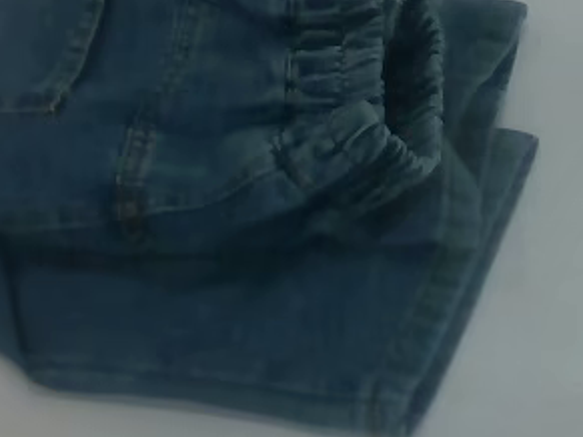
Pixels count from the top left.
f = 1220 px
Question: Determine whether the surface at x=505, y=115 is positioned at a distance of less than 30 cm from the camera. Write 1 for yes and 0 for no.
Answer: 0

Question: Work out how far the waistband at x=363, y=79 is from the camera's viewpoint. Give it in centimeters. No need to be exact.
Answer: Around 55 cm.

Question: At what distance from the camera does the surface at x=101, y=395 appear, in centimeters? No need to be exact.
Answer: Maybe 52 cm.

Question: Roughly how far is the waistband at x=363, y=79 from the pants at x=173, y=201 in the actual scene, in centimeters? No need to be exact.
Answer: Approximately 10 cm.

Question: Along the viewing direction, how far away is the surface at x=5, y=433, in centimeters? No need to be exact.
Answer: 51 cm from the camera.

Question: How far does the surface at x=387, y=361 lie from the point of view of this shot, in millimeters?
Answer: Approximately 507 mm.

